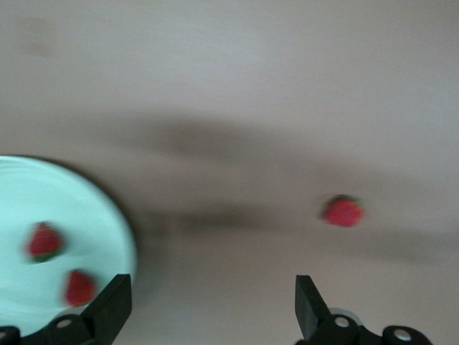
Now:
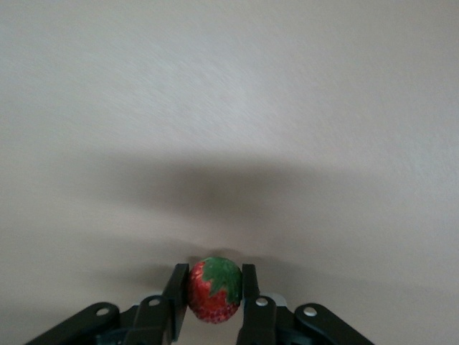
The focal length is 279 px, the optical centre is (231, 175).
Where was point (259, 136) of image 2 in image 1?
[357, 107]
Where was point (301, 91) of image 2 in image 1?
[383, 79]
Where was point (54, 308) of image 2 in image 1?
[233, 213]
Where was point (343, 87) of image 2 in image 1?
[407, 76]
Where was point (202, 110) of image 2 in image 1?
[326, 92]
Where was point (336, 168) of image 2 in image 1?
[397, 124]
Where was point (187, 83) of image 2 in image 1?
[319, 76]
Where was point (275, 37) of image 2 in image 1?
[371, 47]
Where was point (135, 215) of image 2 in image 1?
[284, 156]
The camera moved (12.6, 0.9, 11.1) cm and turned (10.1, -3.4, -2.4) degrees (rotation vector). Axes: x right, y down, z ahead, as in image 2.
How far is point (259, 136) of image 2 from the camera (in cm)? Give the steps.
In image 1: (357, 107)
Lens distortion: small
Corrected for the turn = (357, 107) rotated by (-10.1, 3.4, 2.4) degrees = (376, 162)
Disparity in x = 376 - 259 = 117 px
Pixels from centre = 376 - 231 = 145 px
Depth = (focal length * move right - pixels from centre * move ahead) / disparity = (279 * 12.6 - 145 * 11.1) / 117 = (3515.4 - 1609.5) / 117 = 1905.9 / 117 = 16.3 cm
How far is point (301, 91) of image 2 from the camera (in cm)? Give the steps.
In image 1: (383, 79)
Lens distortion: small
Corrected for the turn = (383, 79) rotated by (-10.1, 3.4, 2.4) degrees = (401, 136)
Disparity in x = 401 - 301 = 100 px
Pixels from centre = 401 - 231 = 170 px
Depth = (focal length * move right - pixels from centre * move ahead) / disparity = (279 * 12.6 - 170 * 11.1) / 100 = (3515.4 - 1887) / 100 = 1628.4 / 100 = 16.3 cm
